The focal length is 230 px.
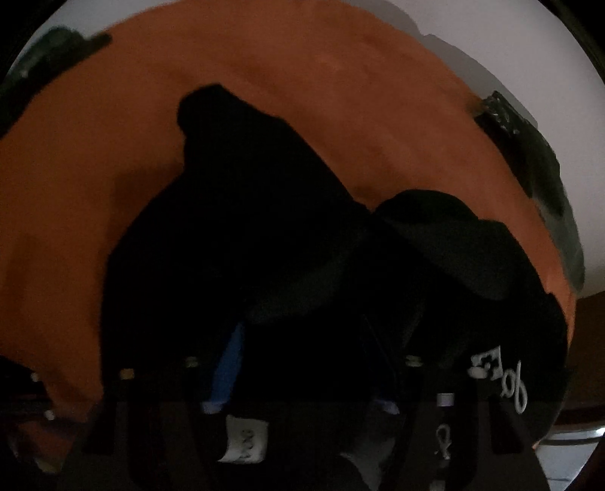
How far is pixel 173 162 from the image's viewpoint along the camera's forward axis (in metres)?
0.12

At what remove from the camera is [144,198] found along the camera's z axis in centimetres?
10.6

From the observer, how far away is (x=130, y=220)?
0.332ft

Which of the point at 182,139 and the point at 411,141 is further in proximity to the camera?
the point at 411,141

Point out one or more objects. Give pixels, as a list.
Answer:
- garment (246,226)

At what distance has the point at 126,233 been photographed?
99 mm

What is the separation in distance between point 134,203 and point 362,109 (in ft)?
0.62

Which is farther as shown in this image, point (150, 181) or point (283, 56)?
point (283, 56)

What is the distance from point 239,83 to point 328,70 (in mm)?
95

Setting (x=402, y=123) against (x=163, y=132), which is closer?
(x=163, y=132)

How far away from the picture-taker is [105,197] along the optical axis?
0.10m

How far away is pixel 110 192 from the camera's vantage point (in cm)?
9.9

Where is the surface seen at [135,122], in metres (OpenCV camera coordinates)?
(-0.122, -0.097, 0.117)

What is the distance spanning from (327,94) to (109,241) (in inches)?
7.72

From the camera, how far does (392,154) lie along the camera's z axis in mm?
161

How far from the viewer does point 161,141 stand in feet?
0.39

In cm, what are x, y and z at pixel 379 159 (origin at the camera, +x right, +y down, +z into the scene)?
(5.6, -7.0, 15.4)

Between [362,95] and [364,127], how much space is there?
0.175ft
